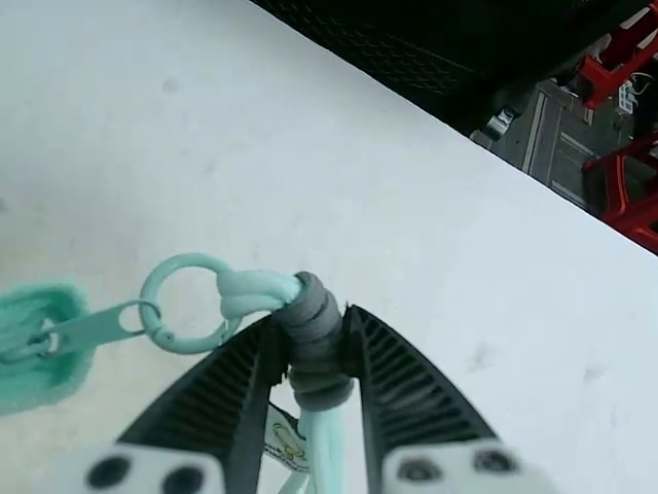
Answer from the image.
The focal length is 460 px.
**Question:** How far apart, point to point, are the spot at (167, 203) and the spot at (190, 141)?
[A] 0.06 meters
[B] 0.03 meters
[C] 0.17 meters
[D] 0.10 meters
**Answer:** A

**Question:** Please tell me the depth of the spot at (172, 465) as seen from the camera.
[A] 0.03 meters
[B] 0.11 meters
[C] 0.07 meters
[D] 0.05 meters
**Answer:** C

**Question:** For this image, determine the depth of the spot at (190, 141).
[A] 0.75 meters
[B] 0.36 meters
[C] 0.52 meters
[D] 1.08 meters
**Answer:** B

**Question:** Let me know the depth of the spot at (167, 203).
[A] 0.33 meters
[B] 0.64 meters
[C] 1.22 meters
[D] 0.17 meters
**Answer:** A

